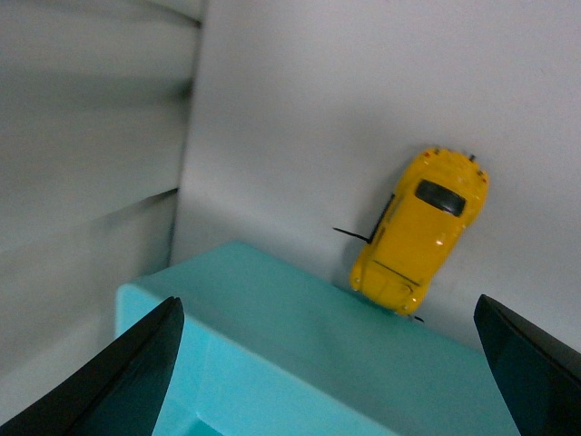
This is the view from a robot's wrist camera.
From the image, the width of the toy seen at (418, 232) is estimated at 4 cm.
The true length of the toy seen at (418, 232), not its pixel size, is 10 cm.
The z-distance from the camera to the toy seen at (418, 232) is 19 cm.
